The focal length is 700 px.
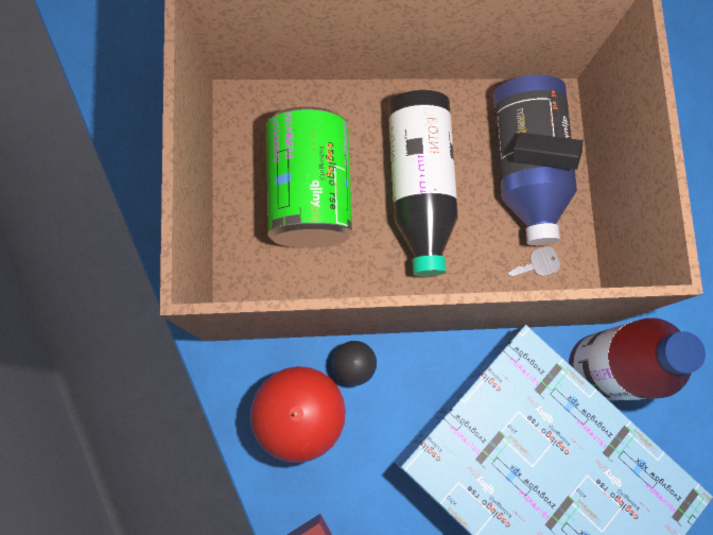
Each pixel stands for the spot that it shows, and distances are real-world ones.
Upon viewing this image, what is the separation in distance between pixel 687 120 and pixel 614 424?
13.23 inches

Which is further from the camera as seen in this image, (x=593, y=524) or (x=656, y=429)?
(x=656, y=429)

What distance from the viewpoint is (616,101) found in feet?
1.995

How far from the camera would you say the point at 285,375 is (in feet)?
1.890

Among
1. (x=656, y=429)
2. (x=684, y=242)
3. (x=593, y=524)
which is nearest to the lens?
(x=684, y=242)

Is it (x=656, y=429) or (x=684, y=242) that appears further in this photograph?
(x=656, y=429)

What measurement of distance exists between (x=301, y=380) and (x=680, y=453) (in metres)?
0.361

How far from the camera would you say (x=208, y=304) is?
474 millimetres

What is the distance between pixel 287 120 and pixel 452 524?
38.2 centimetres

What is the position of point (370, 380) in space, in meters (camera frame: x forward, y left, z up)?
(0.636, -0.013, -0.103)

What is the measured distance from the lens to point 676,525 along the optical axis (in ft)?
1.825

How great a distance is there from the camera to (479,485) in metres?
0.558

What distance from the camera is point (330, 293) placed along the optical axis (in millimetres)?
648

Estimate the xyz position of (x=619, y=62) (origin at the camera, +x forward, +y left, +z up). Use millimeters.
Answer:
(601, -231, 181)

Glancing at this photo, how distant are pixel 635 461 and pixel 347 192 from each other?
1.091 ft

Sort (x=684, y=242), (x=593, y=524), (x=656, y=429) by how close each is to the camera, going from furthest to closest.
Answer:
1. (x=656, y=429)
2. (x=593, y=524)
3. (x=684, y=242)

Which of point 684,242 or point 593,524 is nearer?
point 684,242

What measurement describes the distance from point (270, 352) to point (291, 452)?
10.7cm

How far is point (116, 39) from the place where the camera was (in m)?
0.695

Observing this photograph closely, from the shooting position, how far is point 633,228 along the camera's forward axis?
0.582 meters

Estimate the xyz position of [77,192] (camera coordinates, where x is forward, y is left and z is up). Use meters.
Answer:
(1.476, 0.571, 0.154)

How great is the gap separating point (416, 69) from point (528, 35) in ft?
0.372

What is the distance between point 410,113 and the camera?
2.061ft
